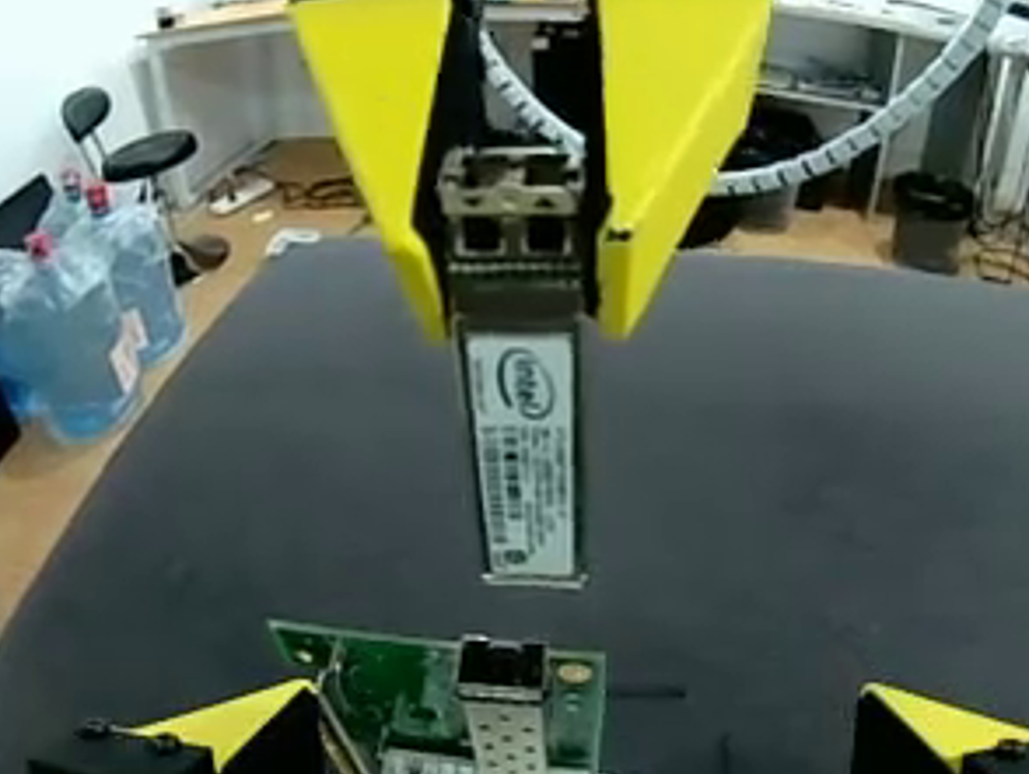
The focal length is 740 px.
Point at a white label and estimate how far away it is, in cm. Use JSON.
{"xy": [523, 372], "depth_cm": 10.7}
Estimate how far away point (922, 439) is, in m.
0.401
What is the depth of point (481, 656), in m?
0.127
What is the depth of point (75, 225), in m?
1.435
